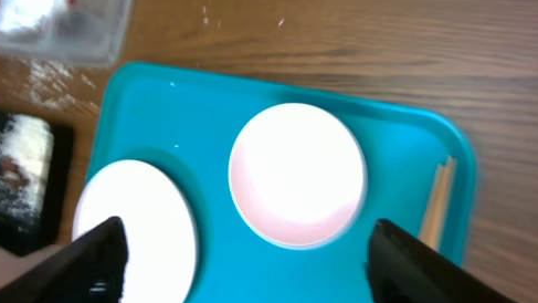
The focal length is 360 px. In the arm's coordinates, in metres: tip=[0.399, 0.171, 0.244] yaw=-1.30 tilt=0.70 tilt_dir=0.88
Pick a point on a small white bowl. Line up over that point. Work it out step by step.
Small white bowl: at (296, 174)
Where the gripper would land: (361, 181)
Gap right in the picture ≈ -0.058 m
Gap up in the picture ≈ 0.003 m
Picture right, in the arm's axes = (cos(yaw), sin(yaw)) = (cos(-1.30), sin(-1.30)) = (0.267, -0.964)
Picture up, in the arm's axes = (-sin(yaw), cos(yaw)) = (0.964, 0.267)
Move = gap right * picture right + gap up * picture up = -0.058 * (0.267, -0.964) + 0.003 * (0.964, 0.267) = (-0.013, 0.057) m
Target = tip + move = (0.399, 0.171) + (-0.013, 0.057) = (0.386, 0.228) m
Distance to move = sqrt((-0.013)^2 + 0.057^2) = 0.058 m
Lined up before the move (within 0.02 m)? 0.058 >= 0.02, so no
